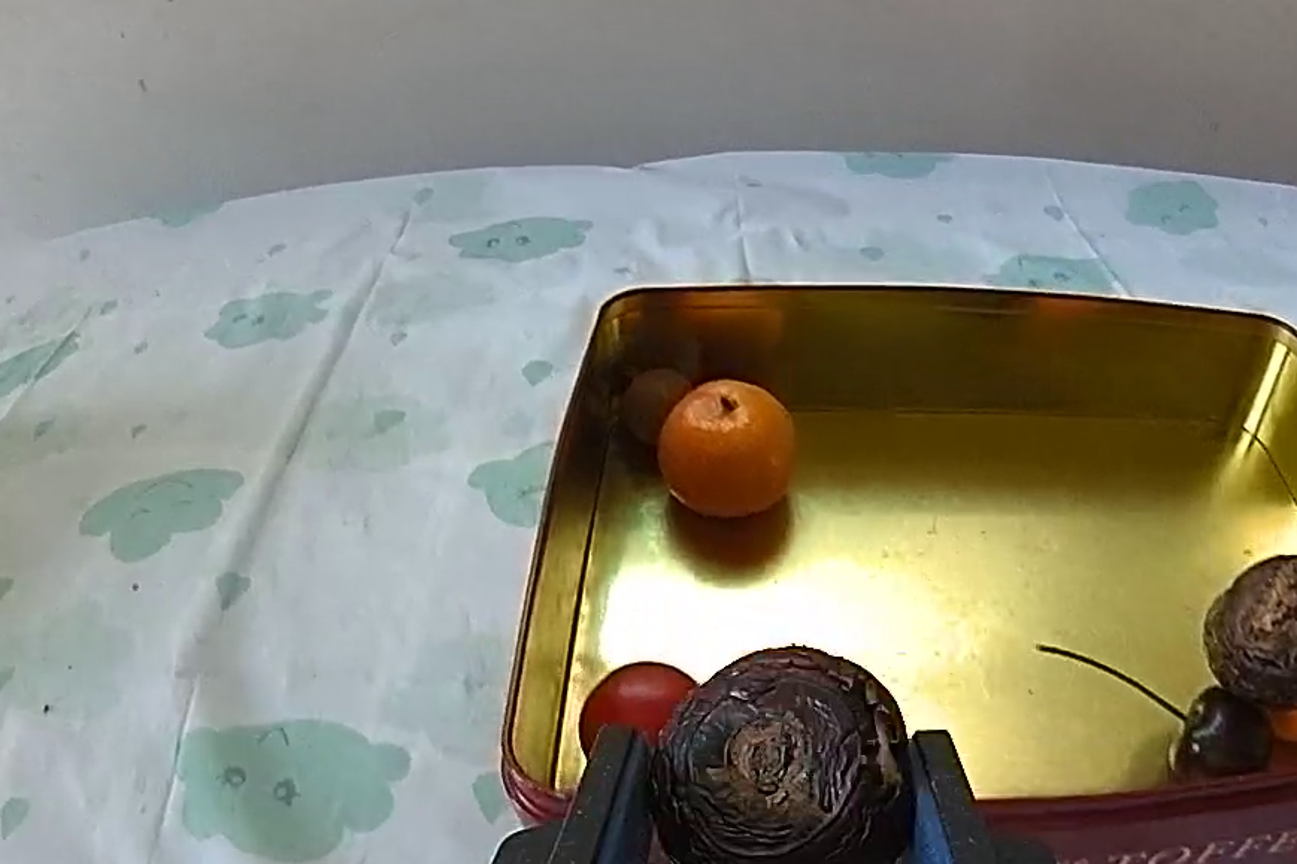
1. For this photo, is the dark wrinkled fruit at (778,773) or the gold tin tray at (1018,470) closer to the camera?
the dark wrinkled fruit
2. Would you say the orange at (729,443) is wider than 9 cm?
nope
